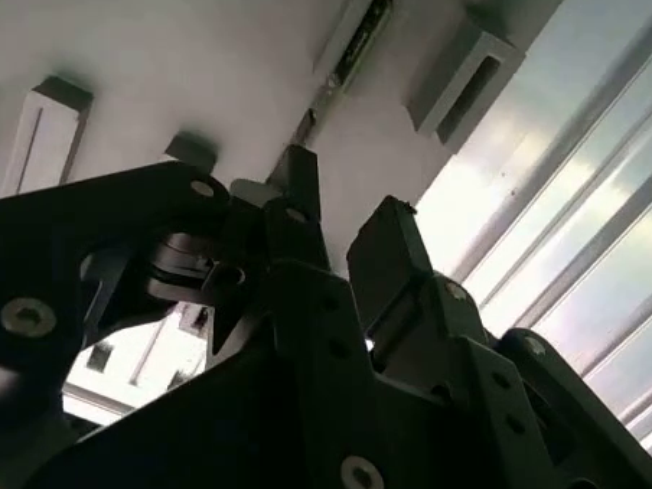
* **range the surface at (608, 397) to the surface at (336, 387):** 9.7 in.
* **range the surface at (110, 456) to the surface at (209, 307):** 2.1 in.
* **range the surface at (126, 55) to the surface at (235, 143):** 1.8 in.
* **the surface at (173, 198)-the surface at (126, 55) closer to camera:** The surface at (173, 198).
